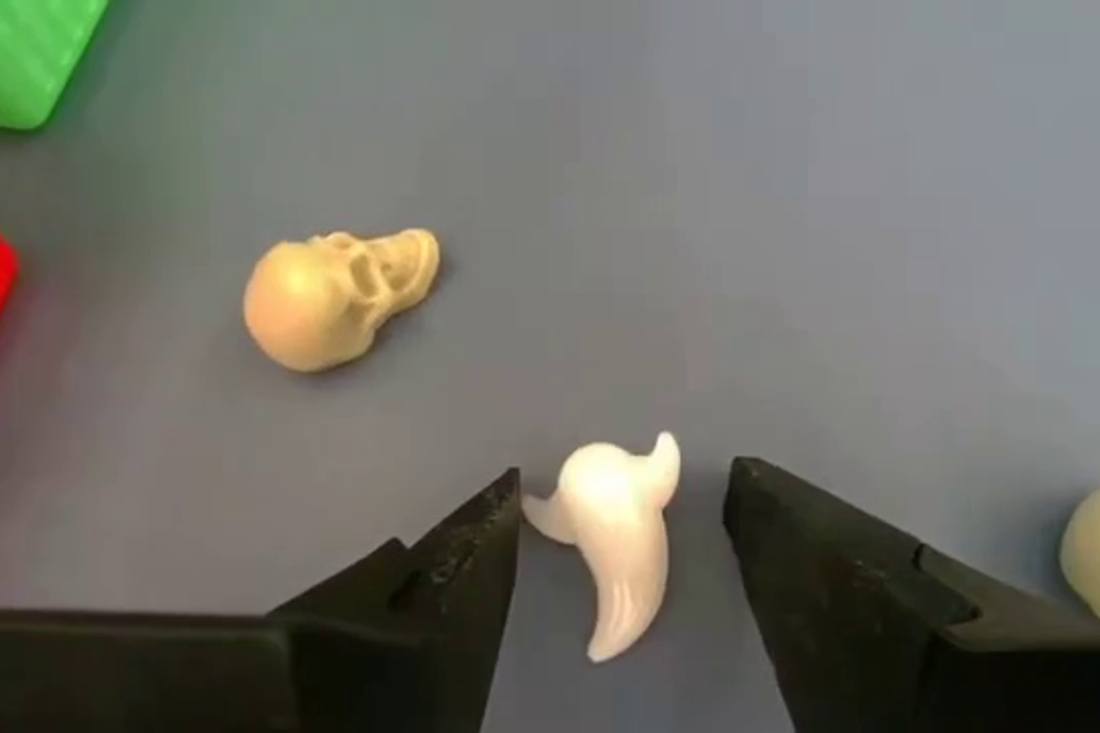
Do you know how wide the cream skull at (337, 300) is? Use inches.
The cream skull at (337, 300): about 0.9 in.

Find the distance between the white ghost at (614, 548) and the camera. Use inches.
The depth is 4.0 in.

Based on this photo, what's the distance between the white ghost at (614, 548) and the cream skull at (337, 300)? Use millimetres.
The distance is about 60 mm.

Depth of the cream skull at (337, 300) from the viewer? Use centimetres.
Its depth is about 10.9 cm.

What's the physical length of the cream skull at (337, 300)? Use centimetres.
3.1 cm, roughly.

